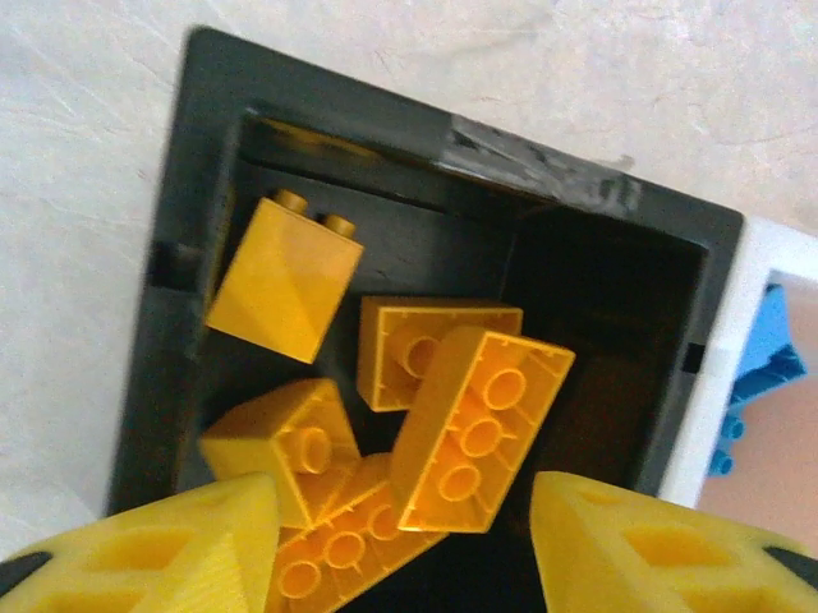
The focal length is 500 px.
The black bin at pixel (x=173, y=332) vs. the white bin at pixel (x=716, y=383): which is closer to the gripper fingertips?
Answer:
black bin
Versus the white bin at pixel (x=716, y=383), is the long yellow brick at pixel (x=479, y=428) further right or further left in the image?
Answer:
left
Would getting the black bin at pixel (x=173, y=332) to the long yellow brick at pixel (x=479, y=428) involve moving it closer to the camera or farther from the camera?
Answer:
farther
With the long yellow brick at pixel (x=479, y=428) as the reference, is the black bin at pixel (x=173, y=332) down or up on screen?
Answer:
up
